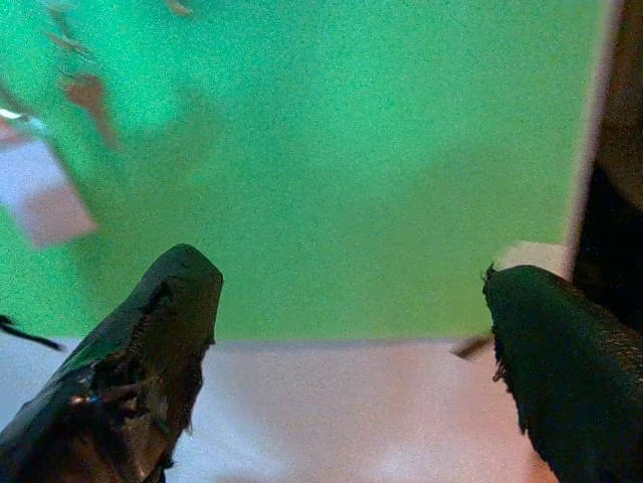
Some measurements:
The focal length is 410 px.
Give the depth of pixel (x=559, y=60) relative to the camera. No need to be exact. 213 mm
Looking at this photo, would you say pixel (x=142, y=315) is nearer to the camera than pixel (x=240, y=63)? yes
How far are pixel (x=367, y=140) and pixel (x=559, y=60) from each other? No need to be exact. 111 mm
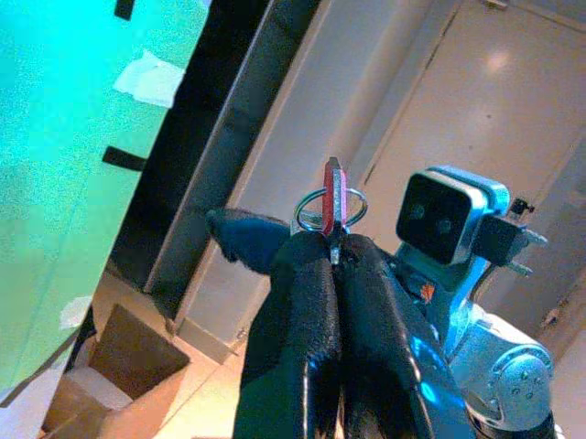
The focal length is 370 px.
Give the depth of pixel (x=507, y=411) relative to the camera. No need to be exact. 238 mm
Looking at this photo, would you say pixel (x=302, y=255) is nearer to the camera than pixel (x=69, y=147)? yes
How far are pixel (x=302, y=255) and pixel (x=190, y=31) from each other? No need to be exact. 362 mm
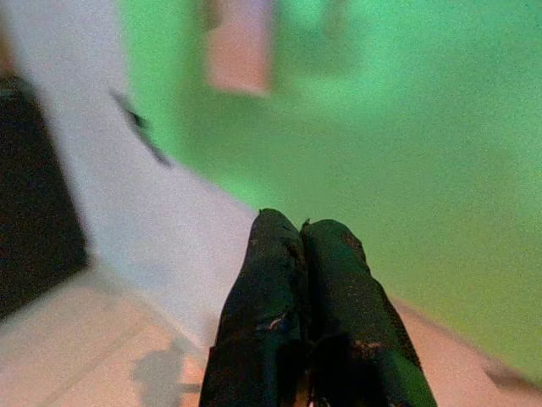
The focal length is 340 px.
Give the depth of pixel (x=80, y=225) relative to the camera. No need to be exact. 856 mm
Looking at this photo, would you say pixel (x=44, y=288) is nearer to the camera than pixel (x=227, y=322)? no
How far are pixel (x=227, y=322) and pixel (x=177, y=351) from each other? No need to be exact. 840 mm
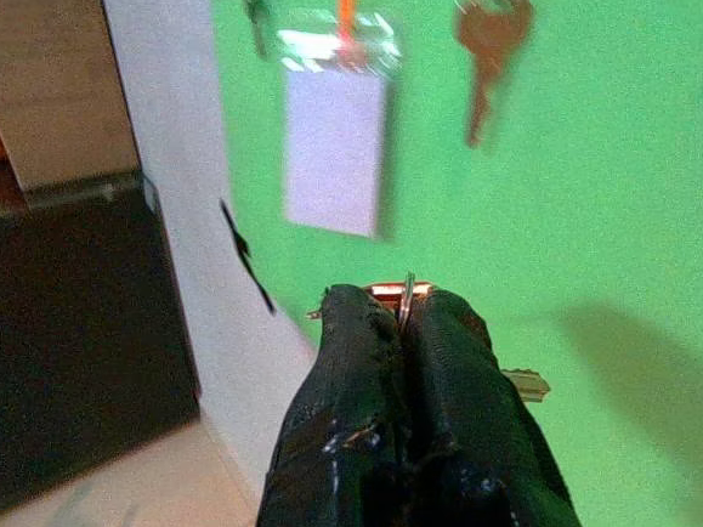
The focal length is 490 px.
Give the depth of pixel (x=691, y=15) relative to the camera. No need to be exact. 104 mm
Looking at this photo, would you say pixel (x=419, y=486) is nearer to the camera than pixel (x=52, y=488)? yes
How far are pixel (x=419, y=486) and pixel (x=52, y=488) from each other? No need to be exact. 1032 mm
